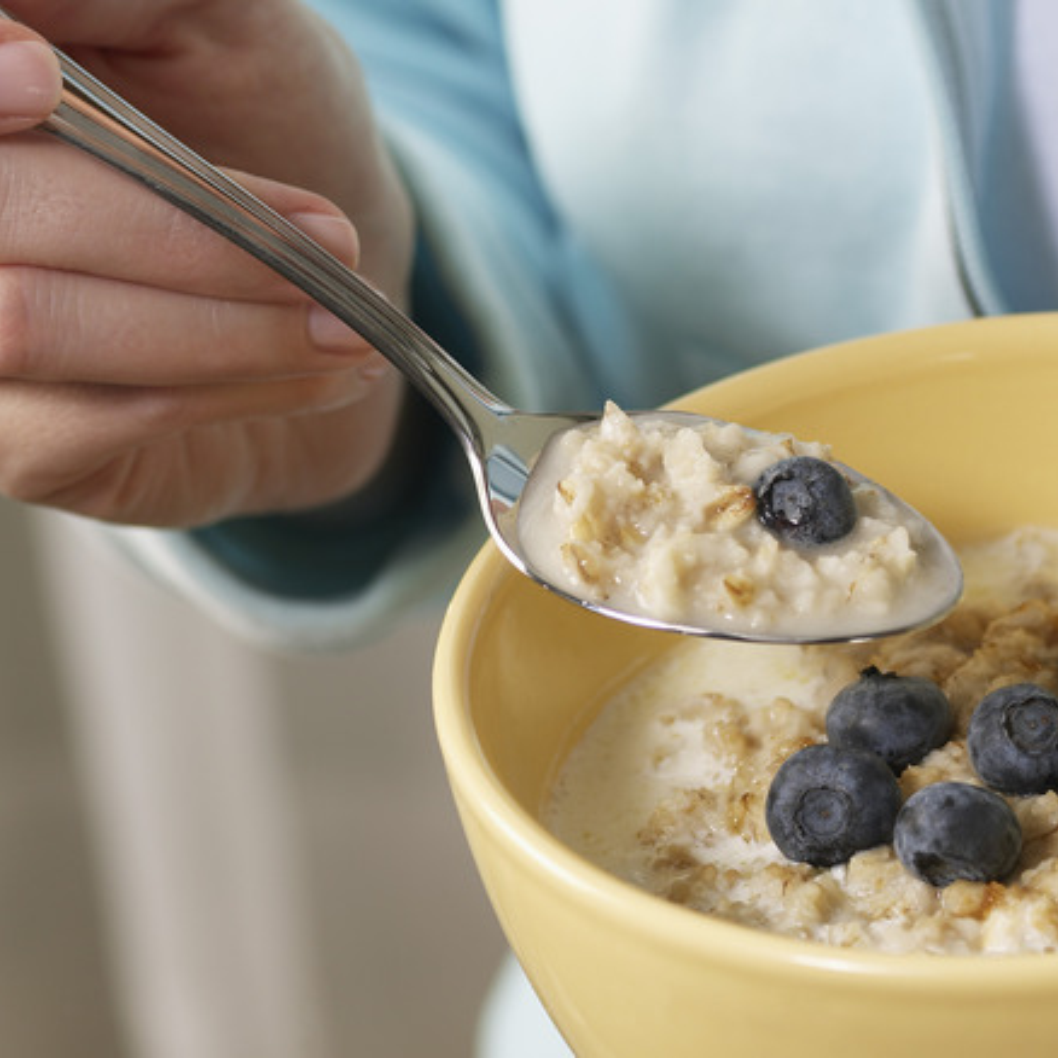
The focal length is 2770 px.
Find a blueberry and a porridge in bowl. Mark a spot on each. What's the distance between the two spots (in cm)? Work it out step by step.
Blueberry: pixel (957, 834), depth ≈ 36.0 cm
Porridge in bowl: pixel (1054, 757), depth ≈ 37.7 cm
Offset in the image plane ≈ 1.7 cm
Depth offset = 37.7 − 36.0 = 1.7 cm
Straight-line distance = √(offset in the image plane² + depth offset²) = √(1.7² + 1.7²) = 2.4 cm
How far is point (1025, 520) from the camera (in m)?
0.456
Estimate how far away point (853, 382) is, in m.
0.438
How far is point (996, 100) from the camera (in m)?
0.509
